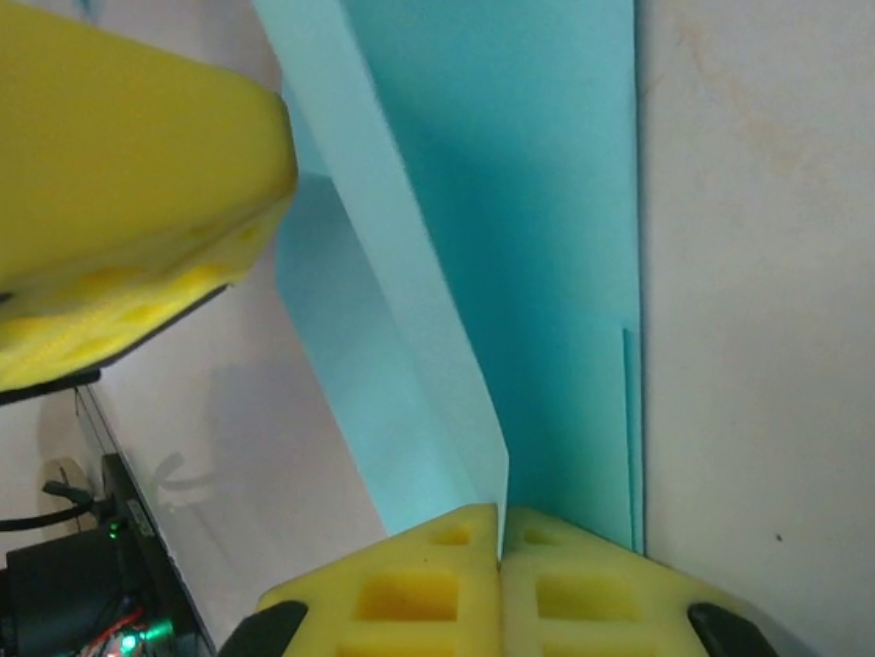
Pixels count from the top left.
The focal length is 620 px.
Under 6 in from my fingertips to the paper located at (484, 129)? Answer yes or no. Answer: yes
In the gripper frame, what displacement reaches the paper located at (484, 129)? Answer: left by 0.1 in / up by 2.2 in / forward by 0.9 in
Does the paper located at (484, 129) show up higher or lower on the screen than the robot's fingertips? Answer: higher
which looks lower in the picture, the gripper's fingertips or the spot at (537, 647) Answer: the spot at (537, 647)
